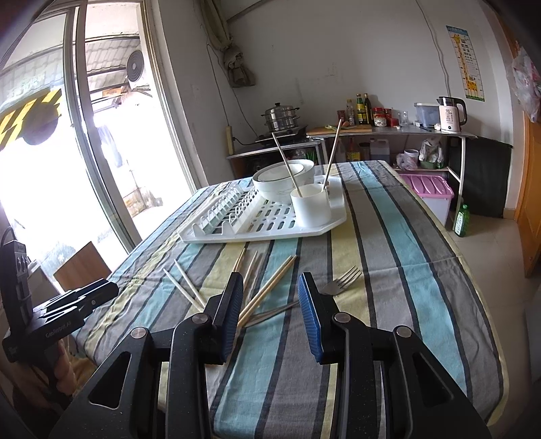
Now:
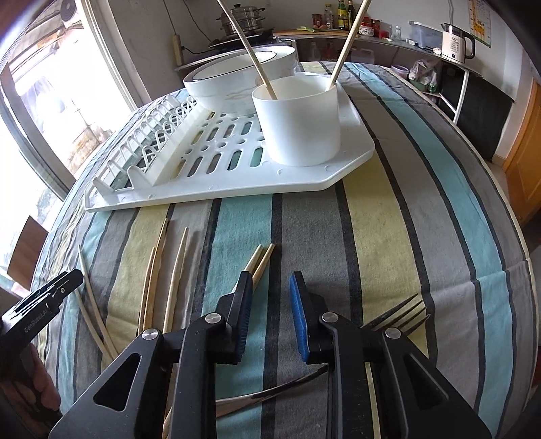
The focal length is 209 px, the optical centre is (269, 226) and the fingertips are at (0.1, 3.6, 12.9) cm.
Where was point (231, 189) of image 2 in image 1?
[278, 235]
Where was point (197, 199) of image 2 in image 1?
[261, 239]
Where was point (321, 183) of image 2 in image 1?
[317, 232]
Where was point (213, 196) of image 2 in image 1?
[270, 238]
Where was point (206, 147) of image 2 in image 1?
[265, 219]
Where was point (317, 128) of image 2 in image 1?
[318, 210]
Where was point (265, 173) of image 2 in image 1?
[295, 230]
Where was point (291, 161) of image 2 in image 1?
[307, 225]
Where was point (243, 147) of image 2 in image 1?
[285, 220]
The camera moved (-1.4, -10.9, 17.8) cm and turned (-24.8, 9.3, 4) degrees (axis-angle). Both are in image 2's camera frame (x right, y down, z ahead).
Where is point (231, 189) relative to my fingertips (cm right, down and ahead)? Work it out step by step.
In image 1: (278, 235)
Lens distortion: small
With the camera's turn undone = (278, 235) rotated by (24.8, -9.3, -4) degrees = (240, 140)
Parallax in y = 140 - 189 = -49 px
Pixels from centre = 140 - 226 = -86 px
Depth = (focal length * move down - pixels from centre * move ahead) / parallax = (209 * (-10.9) - (-86) * 17.8) / (-49) = (-2278.1 - (-1530.8)) / (-49) = -747.3 / (-49) = 15.3 cm
Right of the camera = (x - centre x) * depth / focal length = (231 - 269) * 15.3 / 209 = -2.8 cm
Down from the camera = (y - centre y) * depth / focal length = (189 - 226) * 15.3 / 209 = -2.7 cm
Offset = (right, down, depth) - fingertips = (-2.8, -2.7, 15.3) - (0.1, 3.6, 12.9) = (-2.9, -6.3, 2.4) cm
Between the fingers? no
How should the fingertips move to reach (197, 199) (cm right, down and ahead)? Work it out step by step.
In image 1: (261, 239)
Lens distortion: small
With the camera's turn undone = (261, 239) rotated by (24.8, -9.3, -4) degrees = (222, 146)
Parallax in y = 146 - 199 = -53 px
Pixels from centre = 146 - 226 = -80 px
Depth = (focal length * move down - pixels from centre * move ahead) / parallax = (209 * (-10.9) - (-80) * 17.8) / (-53) = (-2278.1 - (-1424)) / (-53) = -854.1 / (-53) = 16.1 cm
Right of the camera ~ -5.8 cm
Down from the camera ~ -2.3 cm
Offset = (right, down, depth) - fingertips = (-5.8, -2.3, 16.1) - (0.1, 3.6, 12.9) = (-5.9, -5.9, 3.2) cm
Between the fingers? no
